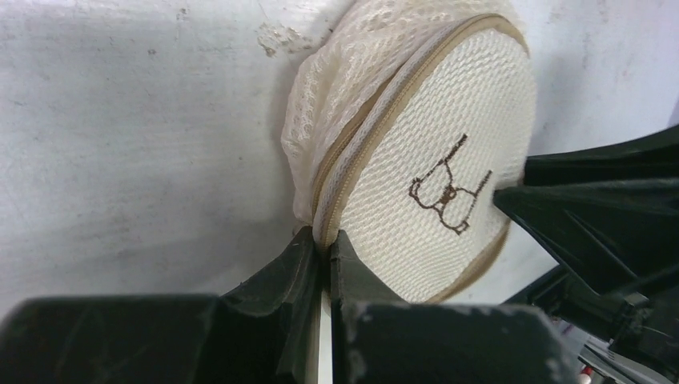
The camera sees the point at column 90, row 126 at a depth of 0.100m.
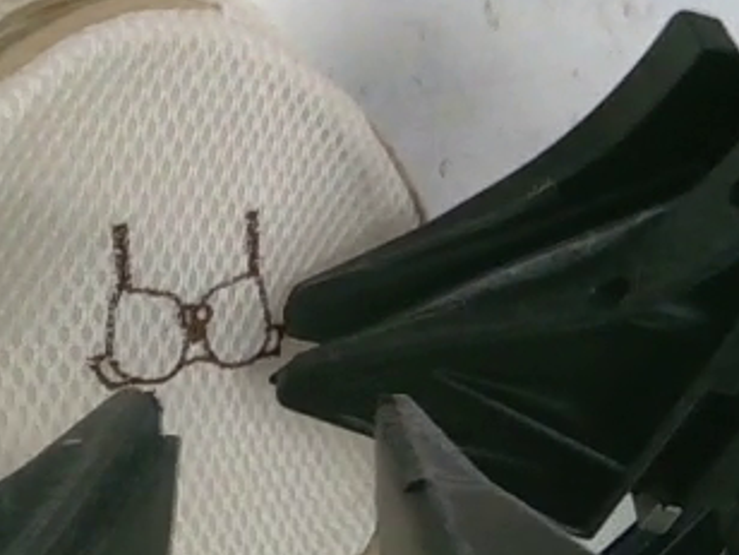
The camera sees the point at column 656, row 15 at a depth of 0.480m.
